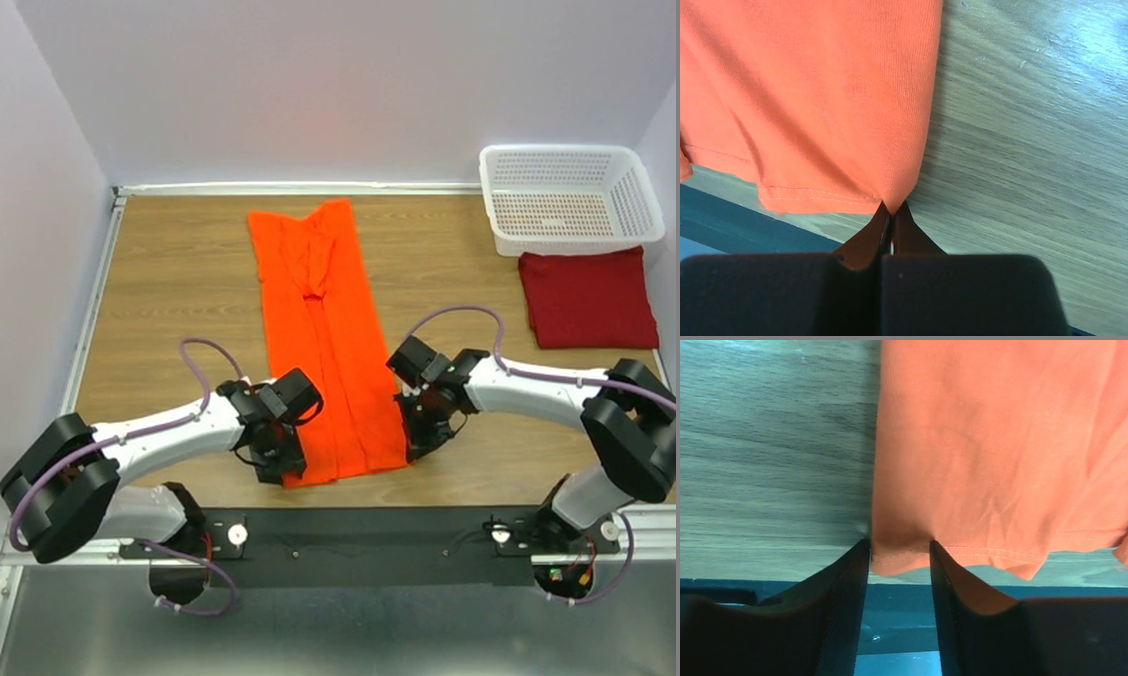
* **straight-line distance the spot at 997,592 to the orange t-shirt at 996,449 (inches):** 2.2
* **straight-line distance the spot at 806,378 to the spot at 846,391 (inches):** 0.5
* **straight-line distance the spot at 948,519 to the spot at 1081,425 (inches):** 2.6
* **straight-line distance the spot at 882,424 to the spot at 910,400 (inches):** 0.5
* **the orange t-shirt at 996,449 depth (inches):** 4.4
* **range to the spot at 882,424 (inches):** 4.0
* **the spot at 1081,425 camera depth (inches):** 4.3
* **the spot at 910,400 observed depth (inches):** 3.7
